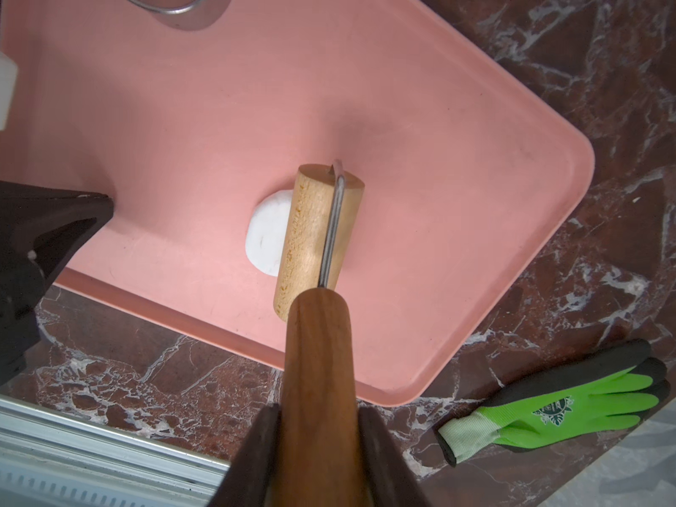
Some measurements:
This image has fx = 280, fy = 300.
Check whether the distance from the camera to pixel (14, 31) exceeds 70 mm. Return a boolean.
true
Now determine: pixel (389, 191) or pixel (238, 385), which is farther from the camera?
pixel (238, 385)
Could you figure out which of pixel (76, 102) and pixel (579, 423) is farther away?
pixel (579, 423)
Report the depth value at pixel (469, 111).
208 mm
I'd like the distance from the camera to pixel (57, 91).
168 mm
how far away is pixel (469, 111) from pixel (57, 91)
273 mm
